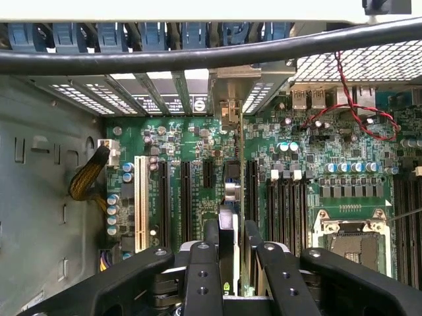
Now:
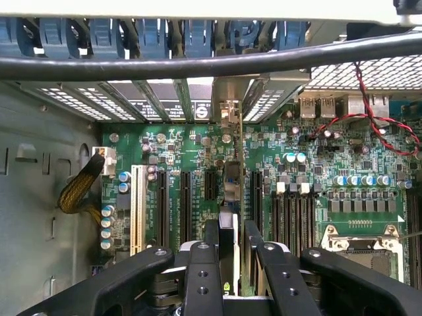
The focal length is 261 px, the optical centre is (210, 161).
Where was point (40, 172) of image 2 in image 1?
[52, 162]
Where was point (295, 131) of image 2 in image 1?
[287, 122]
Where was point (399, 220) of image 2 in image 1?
[387, 204]
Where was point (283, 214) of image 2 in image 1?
[277, 200]
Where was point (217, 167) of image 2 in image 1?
[215, 157]
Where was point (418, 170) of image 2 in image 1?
[404, 157]
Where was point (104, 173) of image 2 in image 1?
[109, 164]
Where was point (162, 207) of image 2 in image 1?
[164, 195]
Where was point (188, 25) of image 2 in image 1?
[185, 25]
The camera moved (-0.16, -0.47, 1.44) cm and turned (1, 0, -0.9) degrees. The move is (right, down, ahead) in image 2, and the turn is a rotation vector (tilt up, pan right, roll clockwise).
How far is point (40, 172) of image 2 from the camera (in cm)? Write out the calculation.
Same point in image 1: (52, 162)
Lens distortion: small
Without the rotation = (52, 162) rotated by (-1, 0, 0.9) degrees = (52, 164)
Parallax in x = 52 - 40 = 12 px
Pixels from centre = 52 - 210 = -158 px
Depth = (focal length * move right - pixels from centre * move ahead) / parallax = (261 * (-0.16) - (-158) * 1.44) / 12 = (-41.76 - (-227.52)) / 12 = 185.76 / 12 = 15.5 cm
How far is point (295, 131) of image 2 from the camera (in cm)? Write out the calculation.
Same point in image 1: (287, 122)
Lens distortion: small
Without the rotation = (287, 122) rotated by (-1, 0, 0.9) degrees = (287, 128)
Parallax in x = 287 - 295 = -8 px, too small to triangulate
Estimated depth ~ 22.6 cm
